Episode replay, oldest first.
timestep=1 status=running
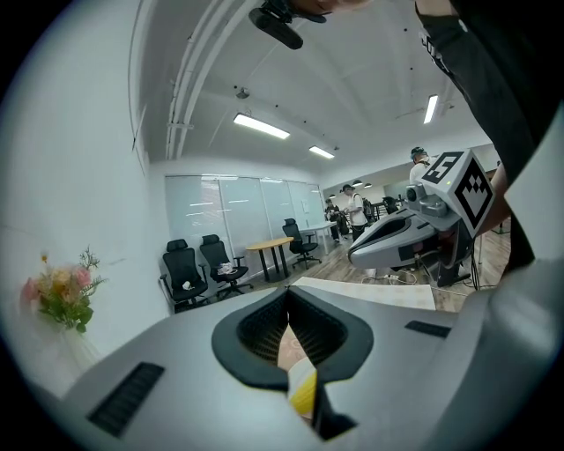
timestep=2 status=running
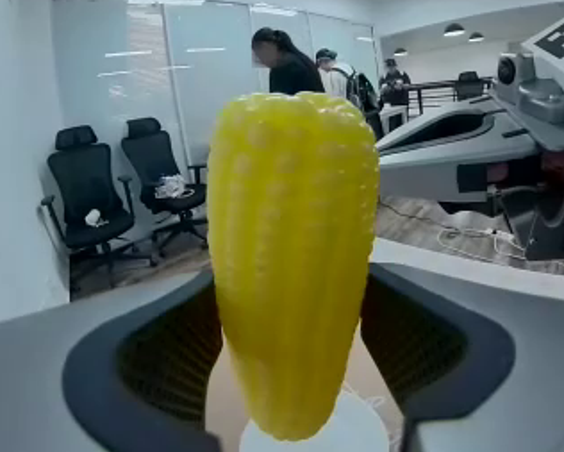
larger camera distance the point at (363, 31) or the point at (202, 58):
the point at (363, 31)
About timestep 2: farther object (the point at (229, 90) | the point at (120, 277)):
the point at (229, 90)
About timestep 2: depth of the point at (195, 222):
8.5 ft
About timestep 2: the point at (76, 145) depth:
5.9 ft
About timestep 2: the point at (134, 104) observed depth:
6.8 ft
